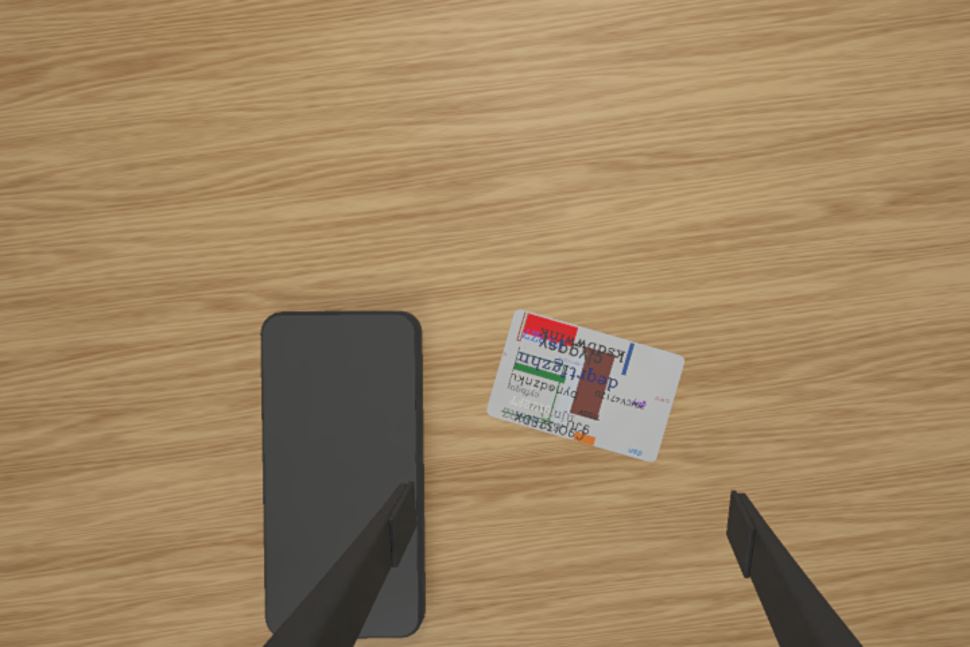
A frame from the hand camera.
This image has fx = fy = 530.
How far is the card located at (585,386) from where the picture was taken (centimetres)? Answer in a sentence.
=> The card located at (585,386) has a depth from the camera of 25.8 centimeters.
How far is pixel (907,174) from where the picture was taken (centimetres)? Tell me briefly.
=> Pixel (907,174) has a depth from the camera of 25.7 centimeters.
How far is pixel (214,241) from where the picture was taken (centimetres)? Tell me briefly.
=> Pixel (214,241) has a depth from the camera of 25.8 centimeters.
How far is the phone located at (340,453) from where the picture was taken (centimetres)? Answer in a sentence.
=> The phone located at (340,453) has a depth from the camera of 25.1 centimeters.
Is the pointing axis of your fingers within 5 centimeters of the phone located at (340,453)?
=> no
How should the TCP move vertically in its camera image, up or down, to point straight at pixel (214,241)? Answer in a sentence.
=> In the camera picture, the vertical way to aim at pixel (214,241) is up.
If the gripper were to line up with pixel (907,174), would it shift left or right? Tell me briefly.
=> Measured against the claw, pixel (907,174) lies right.
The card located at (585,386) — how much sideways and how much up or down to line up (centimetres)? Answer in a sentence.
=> To center the card located at (585,386) on the tool axis, the gripper moves 0.6 centimeters to the right and 0.7 centimeters up.
